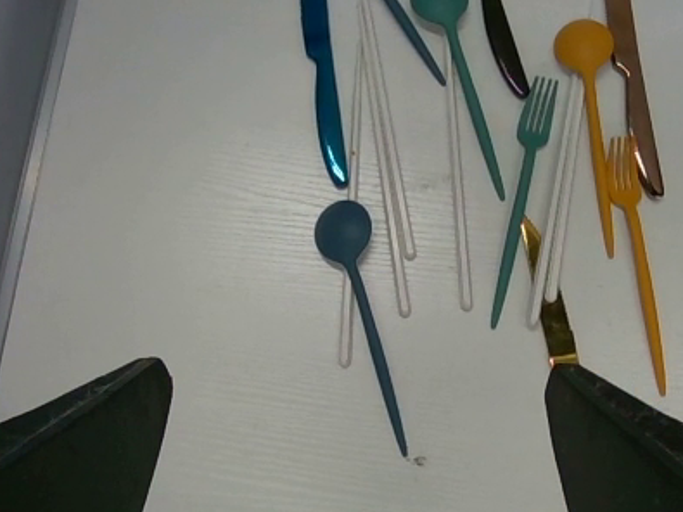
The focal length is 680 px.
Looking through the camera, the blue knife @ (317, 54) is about 492 millimetres away.
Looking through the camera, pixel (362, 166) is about 475 millimetres away.
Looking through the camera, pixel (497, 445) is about 428 millimetres away.
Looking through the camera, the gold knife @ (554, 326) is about 442 millimetres away.
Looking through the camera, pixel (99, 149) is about 490 millimetres away.
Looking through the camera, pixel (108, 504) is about 119 millimetres away.
